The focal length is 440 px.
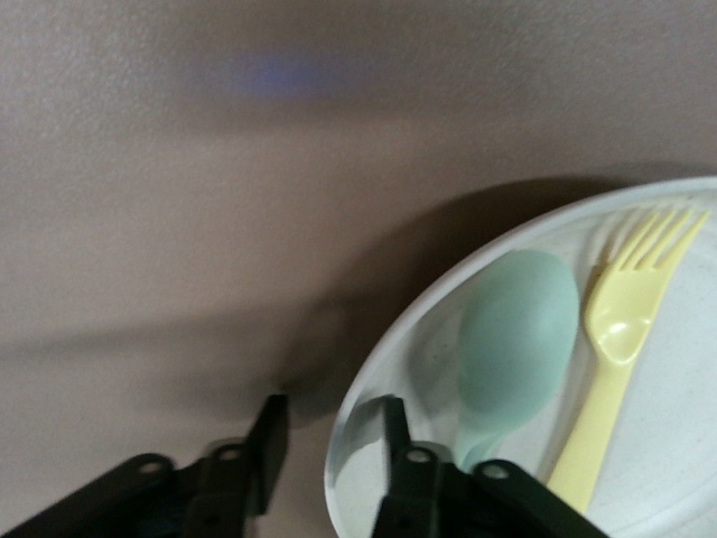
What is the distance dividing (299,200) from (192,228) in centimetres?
3.2

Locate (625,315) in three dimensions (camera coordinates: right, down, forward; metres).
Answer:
(0.089, 0.014, 0.146)

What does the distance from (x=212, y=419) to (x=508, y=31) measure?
15.4 cm

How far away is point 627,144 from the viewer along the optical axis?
0.128m

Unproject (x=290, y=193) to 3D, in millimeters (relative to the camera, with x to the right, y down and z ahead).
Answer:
(-20, -23, 124)

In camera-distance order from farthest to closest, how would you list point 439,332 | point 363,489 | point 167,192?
1. point 363,489
2. point 439,332
3. point 167,192

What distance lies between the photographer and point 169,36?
0.340 feet

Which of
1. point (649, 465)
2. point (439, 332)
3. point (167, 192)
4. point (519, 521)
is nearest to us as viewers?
point (519, 521)

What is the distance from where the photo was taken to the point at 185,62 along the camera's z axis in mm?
106

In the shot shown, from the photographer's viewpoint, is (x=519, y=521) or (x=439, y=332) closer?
(x=519, y=521)

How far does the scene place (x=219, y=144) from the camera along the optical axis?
0.380 ft

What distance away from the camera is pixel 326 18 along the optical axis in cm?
10.7

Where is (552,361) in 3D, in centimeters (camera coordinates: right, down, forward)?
(5.7, 2.6, 12.8)

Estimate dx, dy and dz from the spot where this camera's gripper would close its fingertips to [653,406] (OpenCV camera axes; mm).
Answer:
(130, -8, 12)

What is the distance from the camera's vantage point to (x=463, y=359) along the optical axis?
13.2 cm

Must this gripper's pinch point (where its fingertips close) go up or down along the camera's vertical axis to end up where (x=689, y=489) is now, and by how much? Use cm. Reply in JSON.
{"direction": "down", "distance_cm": 3.6}

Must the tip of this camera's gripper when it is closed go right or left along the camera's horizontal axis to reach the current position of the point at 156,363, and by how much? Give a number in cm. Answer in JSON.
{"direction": "left", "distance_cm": 5.8}

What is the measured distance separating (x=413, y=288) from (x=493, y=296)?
0.029m

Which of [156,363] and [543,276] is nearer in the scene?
[543,276]

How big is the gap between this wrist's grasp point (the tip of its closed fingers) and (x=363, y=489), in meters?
0.023

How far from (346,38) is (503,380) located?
0.104m

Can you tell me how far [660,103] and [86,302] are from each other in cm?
18.0

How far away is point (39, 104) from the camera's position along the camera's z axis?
107 mm

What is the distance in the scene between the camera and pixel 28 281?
12.7 cm

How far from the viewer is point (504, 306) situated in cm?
12.1

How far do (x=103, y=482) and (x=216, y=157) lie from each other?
0.086 m

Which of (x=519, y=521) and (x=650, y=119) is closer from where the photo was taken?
(x=519, y=521)
